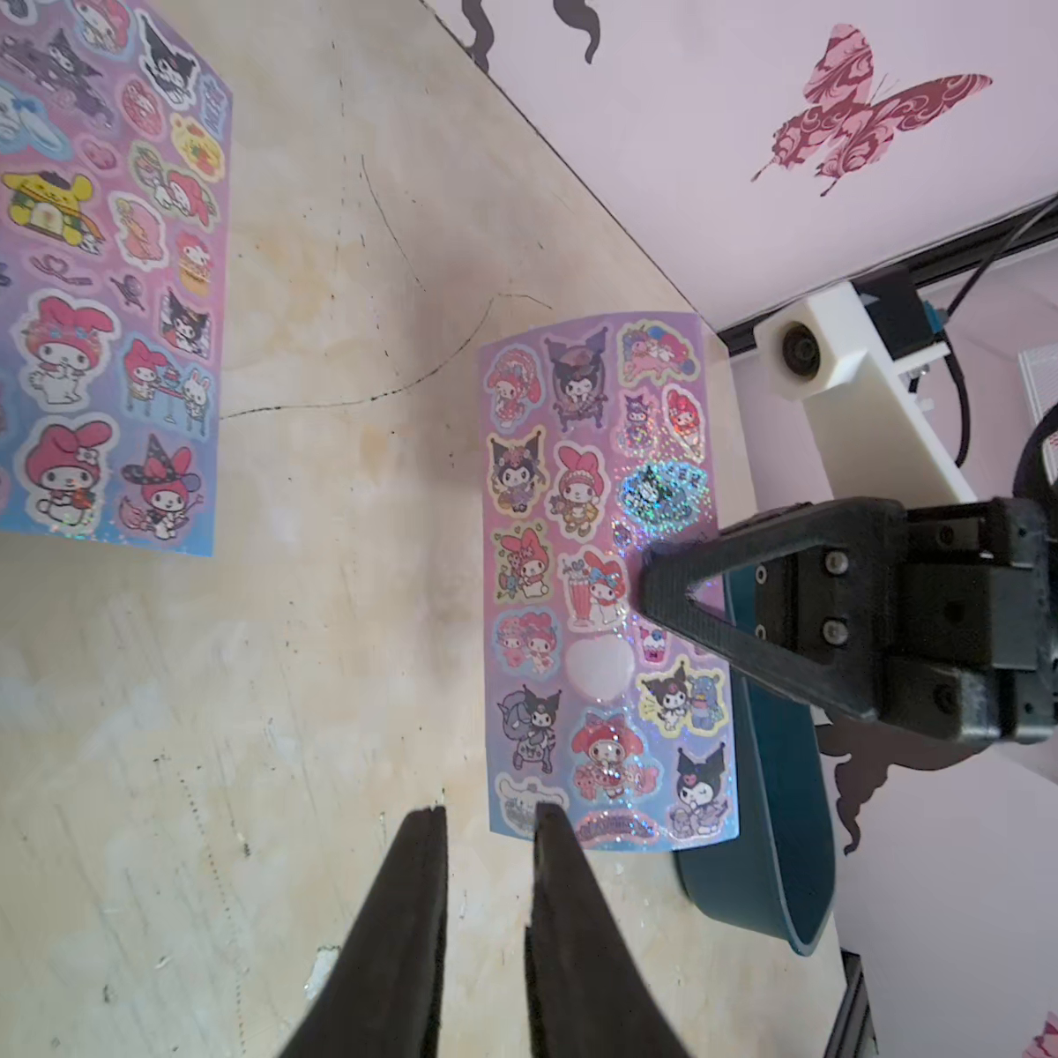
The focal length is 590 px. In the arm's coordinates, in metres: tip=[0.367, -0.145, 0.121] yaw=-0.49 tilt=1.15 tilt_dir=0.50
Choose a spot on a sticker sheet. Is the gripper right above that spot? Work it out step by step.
Sticker sheet: pixel (16, 402)
Spot straight below the gripper: (167, 817)
Offset right in the picture ≈ -0.059 m
Offset up in the picture ≈ 0.089 m
Picture right, in the arm's axes = (cos(yaw), sin(yaw)) = (cos(-0.49), sin(-0.49)) = (0.882, -0.471)
Picture up, in the arm's axes = (-sin(yaw), cos(yaw)) = (0.471, 0.882)
Move = offset right · picture right + offset up · picture up = -0.059 · (0.882, -0.471) + 0.089 · (0.471, 0.882) = (-0.010, 0.106) m
New position = tip + move = (0.367, -0.145) + (-0.010, 0.106) = (0.357, -0.039) m
Length of the move = √((-0.010)² + 0.106²) = 0.106 m
Lined up (within 0.02 m)? 0.106 ≥ 0.02, so no
